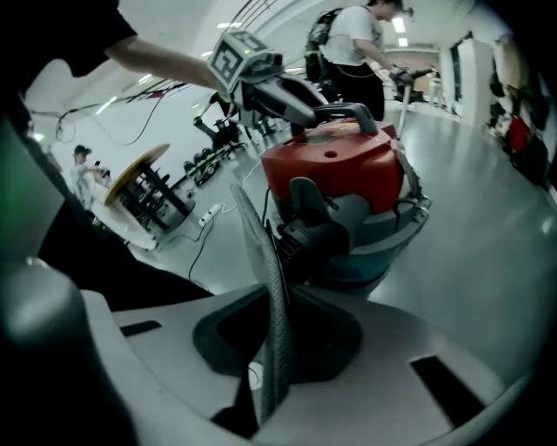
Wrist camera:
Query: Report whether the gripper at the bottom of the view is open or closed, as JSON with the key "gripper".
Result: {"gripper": "closed"}
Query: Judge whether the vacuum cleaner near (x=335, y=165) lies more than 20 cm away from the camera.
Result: No.
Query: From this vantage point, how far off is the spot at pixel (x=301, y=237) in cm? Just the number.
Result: 12
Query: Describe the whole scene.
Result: A wide-angle view shows a bright indoor room with a smooth grey floor and several people in it. A red-topped machine with a dark handle stands in front of the camera, and a hand-held device with a black-and-white marker is held over it. A round wooden-topped table, cables on the floor and items along the right wall are in the background.
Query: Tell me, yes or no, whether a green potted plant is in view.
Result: No, there is no green potted plant in view.
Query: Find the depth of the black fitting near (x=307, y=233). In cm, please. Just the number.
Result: 12
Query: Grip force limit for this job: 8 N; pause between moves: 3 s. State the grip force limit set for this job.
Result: 8 N
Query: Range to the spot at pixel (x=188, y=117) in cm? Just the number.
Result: 272
